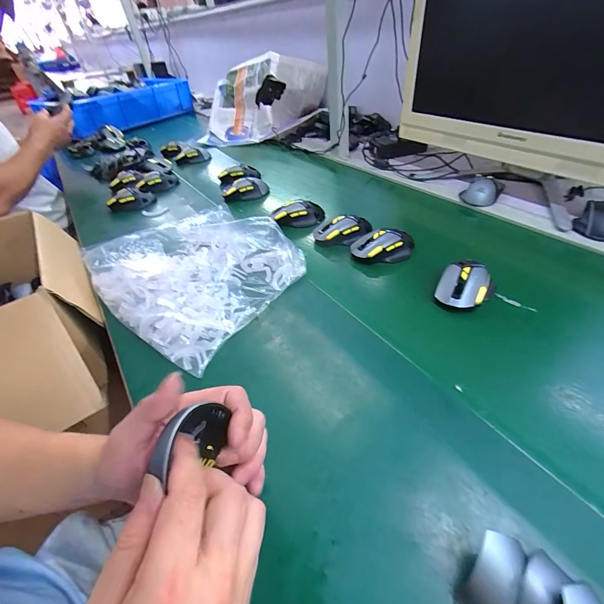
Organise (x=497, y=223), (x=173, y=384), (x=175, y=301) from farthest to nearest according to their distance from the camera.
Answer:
(x=497, y=223) → (x=175, y=301) → (x=173, y=384)

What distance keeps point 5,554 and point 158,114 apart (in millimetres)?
1763

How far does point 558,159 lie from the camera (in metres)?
0.543

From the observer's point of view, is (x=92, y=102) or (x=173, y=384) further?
(x=92, y=102)

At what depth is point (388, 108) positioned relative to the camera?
1283 millimetres

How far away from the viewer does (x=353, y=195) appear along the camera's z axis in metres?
0.760

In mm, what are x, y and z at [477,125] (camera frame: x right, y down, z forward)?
(360, -362, 652)

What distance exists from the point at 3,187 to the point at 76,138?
2.098 ft

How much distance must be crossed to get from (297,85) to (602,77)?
905mm

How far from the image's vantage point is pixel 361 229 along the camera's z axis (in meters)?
0.600

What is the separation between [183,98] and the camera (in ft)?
5.646

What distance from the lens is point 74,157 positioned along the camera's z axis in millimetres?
1171

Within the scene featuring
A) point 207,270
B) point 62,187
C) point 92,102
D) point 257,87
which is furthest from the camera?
point 92,102

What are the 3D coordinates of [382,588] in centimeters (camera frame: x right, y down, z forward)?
(6.2, 22.1, 24.5)

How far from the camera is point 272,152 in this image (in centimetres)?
108.3

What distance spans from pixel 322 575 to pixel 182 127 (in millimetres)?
1794

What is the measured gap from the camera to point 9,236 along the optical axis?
69.4cm

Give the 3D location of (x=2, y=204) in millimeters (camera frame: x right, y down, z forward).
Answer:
(-758, -248, 805)

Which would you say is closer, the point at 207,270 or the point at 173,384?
the point at 173,384

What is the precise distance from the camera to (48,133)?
0.898 meters

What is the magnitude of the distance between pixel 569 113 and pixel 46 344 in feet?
4.261

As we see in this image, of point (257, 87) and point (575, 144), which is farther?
point (257, 87)

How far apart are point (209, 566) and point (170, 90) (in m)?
2.148
